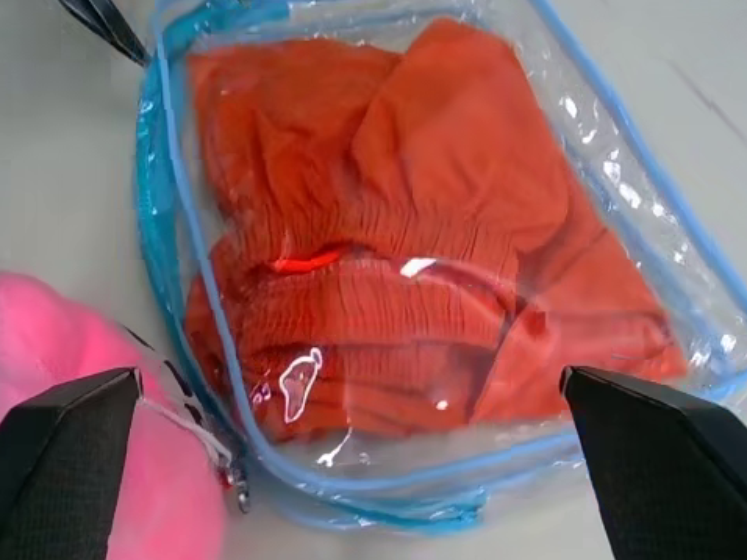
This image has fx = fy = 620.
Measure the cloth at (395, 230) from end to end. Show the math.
Physical size ≈ 15.2 cm
Endpoints: (212, 254), (592, 206)
Apparent size = √((592 - 212)² + (254 - 206)²) = 383 px
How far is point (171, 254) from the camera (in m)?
0.250
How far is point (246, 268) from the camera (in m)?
0.226
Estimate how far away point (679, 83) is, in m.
0.323
